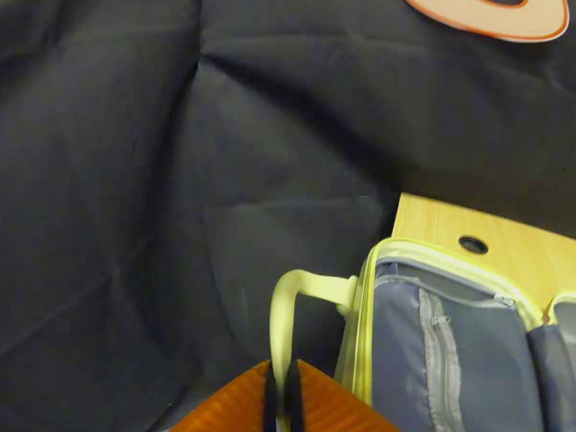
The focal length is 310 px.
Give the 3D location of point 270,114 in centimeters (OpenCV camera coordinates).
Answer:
(-2.8, -19.5, 48.8)

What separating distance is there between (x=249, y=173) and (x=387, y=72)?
30.0 cm

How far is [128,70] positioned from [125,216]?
28.0 centimetres

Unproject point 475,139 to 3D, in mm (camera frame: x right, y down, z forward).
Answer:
(309, -151, 423)

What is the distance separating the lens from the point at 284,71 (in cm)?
45.4

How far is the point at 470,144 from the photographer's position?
1.416ft

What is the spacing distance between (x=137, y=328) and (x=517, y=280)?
71.6 centimetres

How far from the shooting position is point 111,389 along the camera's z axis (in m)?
0.498

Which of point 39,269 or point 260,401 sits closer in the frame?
point 260,401

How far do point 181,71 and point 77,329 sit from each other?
54.4 centimetres

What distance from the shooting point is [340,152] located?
0.528m

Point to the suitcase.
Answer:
[465, 367]

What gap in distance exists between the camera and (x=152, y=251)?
1.771ft

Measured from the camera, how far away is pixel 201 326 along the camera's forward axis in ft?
2.177

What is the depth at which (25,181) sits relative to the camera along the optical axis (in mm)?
299

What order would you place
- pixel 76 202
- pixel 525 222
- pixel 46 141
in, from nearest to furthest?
pixel 46 141, pixel 76 202, pixel 525 222

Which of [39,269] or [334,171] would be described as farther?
[334,171]

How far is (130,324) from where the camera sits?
53.1 cm
